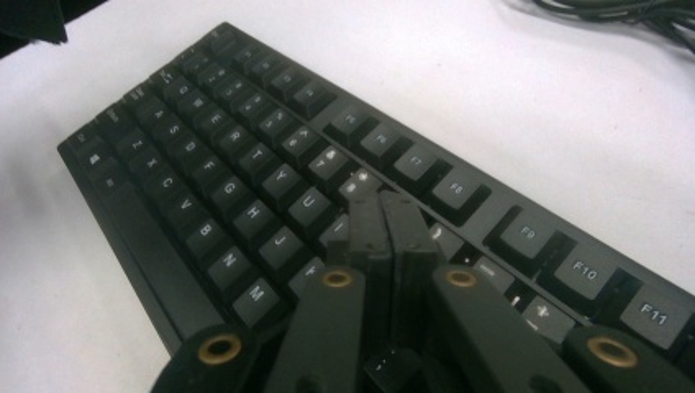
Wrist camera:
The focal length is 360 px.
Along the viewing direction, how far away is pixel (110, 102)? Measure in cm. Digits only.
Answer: 24.2
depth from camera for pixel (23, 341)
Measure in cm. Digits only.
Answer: 15.9
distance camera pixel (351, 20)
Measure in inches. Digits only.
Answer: 9.4
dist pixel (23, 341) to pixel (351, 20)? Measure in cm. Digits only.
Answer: 24.8
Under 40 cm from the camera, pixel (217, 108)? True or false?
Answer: True.
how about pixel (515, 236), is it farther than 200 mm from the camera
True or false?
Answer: False.
